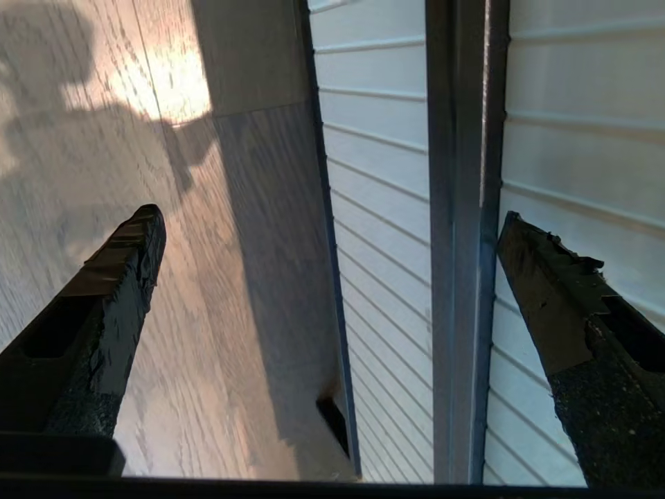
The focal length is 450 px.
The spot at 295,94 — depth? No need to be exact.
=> Around 15 inches.
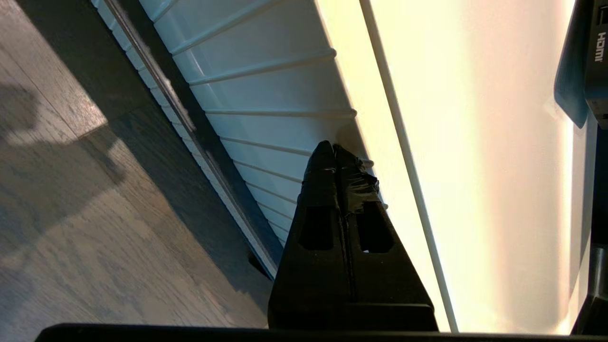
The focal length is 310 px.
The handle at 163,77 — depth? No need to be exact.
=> Around 8 inches.
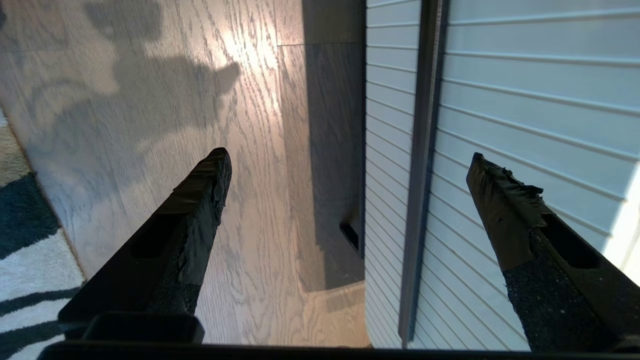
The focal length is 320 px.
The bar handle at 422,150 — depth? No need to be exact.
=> Around 12 inches.
